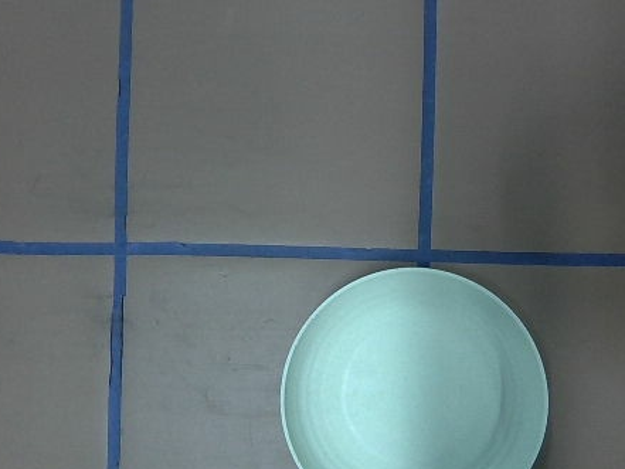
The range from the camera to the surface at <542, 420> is 471 millimeters.
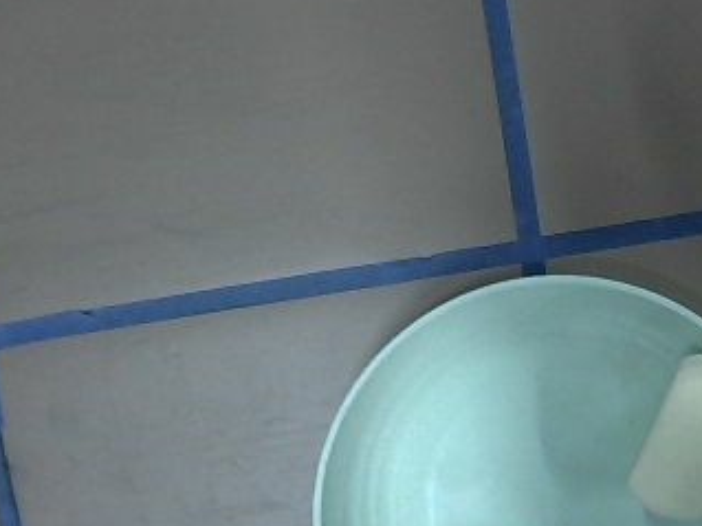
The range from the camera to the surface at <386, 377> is 420 millimeters.
